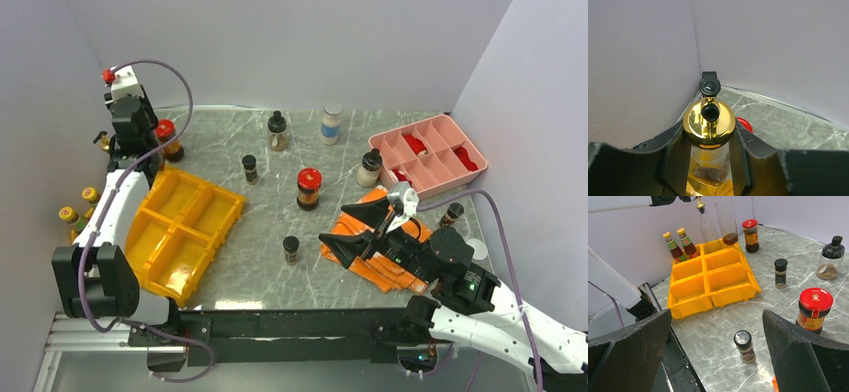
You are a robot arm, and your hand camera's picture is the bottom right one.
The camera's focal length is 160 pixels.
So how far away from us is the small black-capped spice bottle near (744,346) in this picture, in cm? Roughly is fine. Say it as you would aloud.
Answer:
Thirty-six centimetres
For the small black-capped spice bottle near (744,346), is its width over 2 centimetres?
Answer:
Yes
